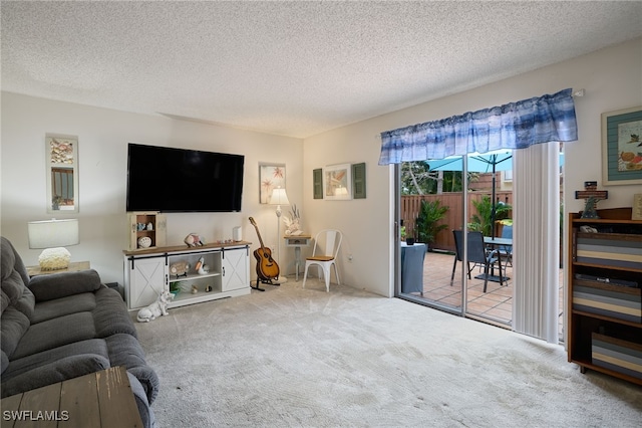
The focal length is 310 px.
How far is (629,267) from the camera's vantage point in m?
2.04

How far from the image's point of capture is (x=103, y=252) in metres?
3.74

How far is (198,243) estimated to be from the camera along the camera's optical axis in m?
4.15

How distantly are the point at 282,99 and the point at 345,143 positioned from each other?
1470 mm

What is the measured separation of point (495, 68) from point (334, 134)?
8.34 feet

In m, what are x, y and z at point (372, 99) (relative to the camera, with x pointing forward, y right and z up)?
(3.56, 0.60, 1.32)

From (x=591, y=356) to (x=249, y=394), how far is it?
2508 mm

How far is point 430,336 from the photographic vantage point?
288cm

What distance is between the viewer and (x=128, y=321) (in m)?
2.20

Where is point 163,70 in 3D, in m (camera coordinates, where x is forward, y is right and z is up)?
(2.73, -1.40, 1.27)

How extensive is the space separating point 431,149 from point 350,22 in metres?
1.92

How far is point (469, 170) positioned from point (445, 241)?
1.07 metres

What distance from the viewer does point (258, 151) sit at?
16.4 feet

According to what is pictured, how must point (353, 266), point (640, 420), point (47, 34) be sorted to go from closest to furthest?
point (640, 420), point (47, 34), point (353, 266)

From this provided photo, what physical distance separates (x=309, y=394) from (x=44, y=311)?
2.02 m

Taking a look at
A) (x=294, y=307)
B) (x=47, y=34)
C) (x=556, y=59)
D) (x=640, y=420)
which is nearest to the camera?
(x=640, y=420)

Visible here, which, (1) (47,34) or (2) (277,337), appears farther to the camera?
(2) (277,337)

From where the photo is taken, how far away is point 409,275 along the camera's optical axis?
415 cm

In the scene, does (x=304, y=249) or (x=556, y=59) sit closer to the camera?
(x=556, y=59)

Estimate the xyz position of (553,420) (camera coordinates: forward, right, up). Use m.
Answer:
(1.77, 1.33, -1.18)

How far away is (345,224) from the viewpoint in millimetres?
4711

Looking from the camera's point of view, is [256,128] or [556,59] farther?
[256,128]

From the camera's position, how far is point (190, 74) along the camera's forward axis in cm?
281
